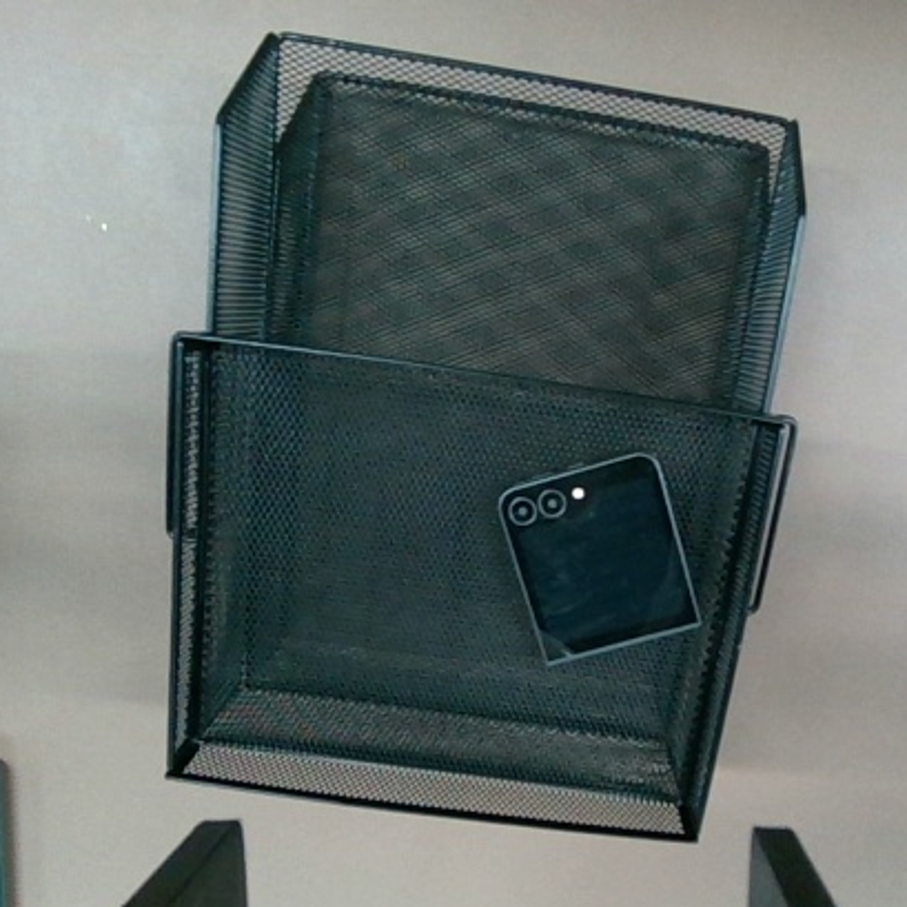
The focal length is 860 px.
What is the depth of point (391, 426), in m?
0.495
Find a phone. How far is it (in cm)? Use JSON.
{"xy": [593, 537], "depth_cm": 37.0}
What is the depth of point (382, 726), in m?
0.442
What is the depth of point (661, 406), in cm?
36.2
